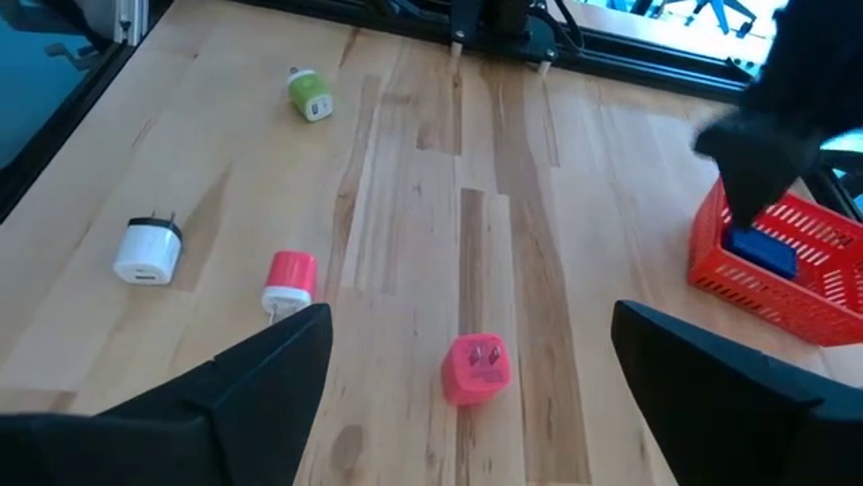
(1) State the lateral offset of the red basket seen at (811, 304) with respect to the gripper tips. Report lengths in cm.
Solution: 27.5cm right
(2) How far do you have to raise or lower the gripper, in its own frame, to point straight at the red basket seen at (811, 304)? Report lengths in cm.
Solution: 10.5cm down
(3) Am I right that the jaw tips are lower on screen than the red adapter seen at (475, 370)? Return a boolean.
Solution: False
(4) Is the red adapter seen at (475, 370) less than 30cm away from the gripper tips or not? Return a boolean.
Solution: True
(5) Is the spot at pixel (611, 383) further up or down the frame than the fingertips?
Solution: Down
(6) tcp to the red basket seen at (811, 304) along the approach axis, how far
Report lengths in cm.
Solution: 20.0cm
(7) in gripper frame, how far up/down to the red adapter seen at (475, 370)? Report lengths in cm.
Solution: 10.6cm down
